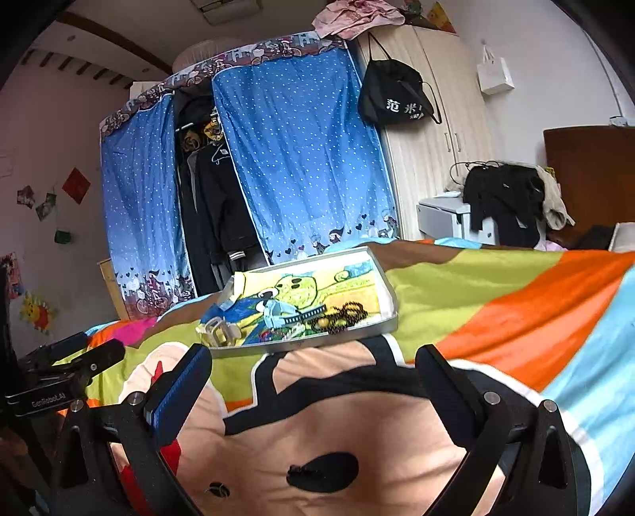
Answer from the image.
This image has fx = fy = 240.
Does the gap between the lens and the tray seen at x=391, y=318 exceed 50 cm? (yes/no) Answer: No
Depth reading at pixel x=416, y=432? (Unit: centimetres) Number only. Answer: 23.3
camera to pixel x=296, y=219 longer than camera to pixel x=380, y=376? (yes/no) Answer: Yes
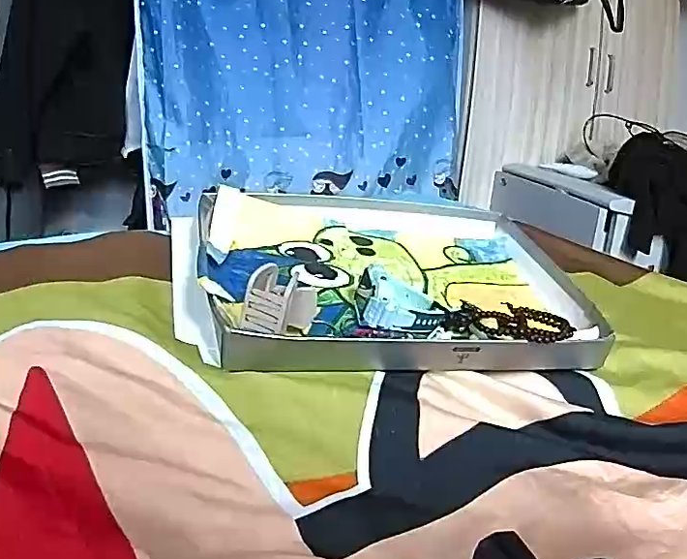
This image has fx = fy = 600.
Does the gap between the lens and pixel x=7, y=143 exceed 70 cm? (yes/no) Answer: Yes
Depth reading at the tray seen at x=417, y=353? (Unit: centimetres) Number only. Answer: 44.1
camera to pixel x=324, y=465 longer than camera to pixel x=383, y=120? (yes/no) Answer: No
